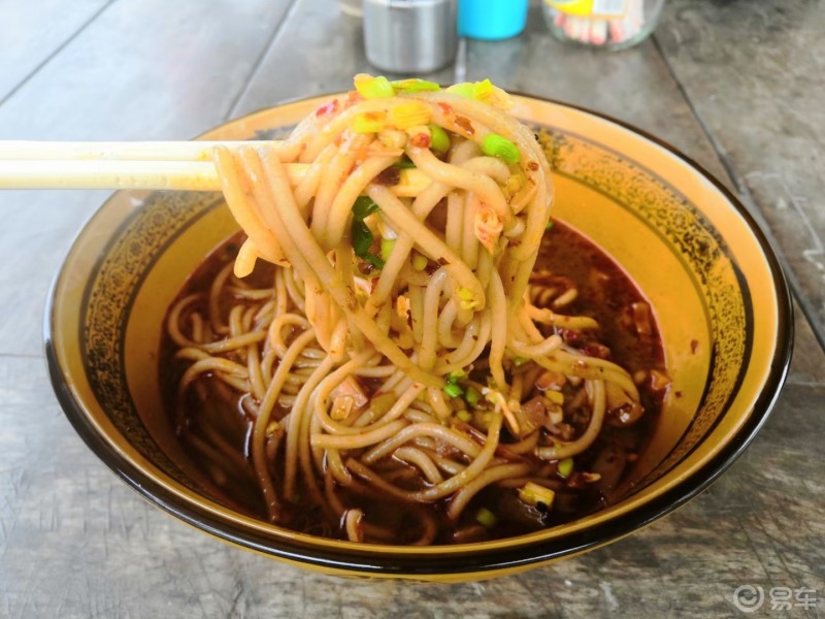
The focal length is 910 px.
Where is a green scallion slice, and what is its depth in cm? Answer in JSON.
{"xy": [414, 86], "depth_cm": 22.2}
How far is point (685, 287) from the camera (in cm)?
28.5
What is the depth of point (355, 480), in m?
0.26
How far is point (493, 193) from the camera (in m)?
0.22
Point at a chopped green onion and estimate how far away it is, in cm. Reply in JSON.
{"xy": [364, 230], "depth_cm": 23.1}
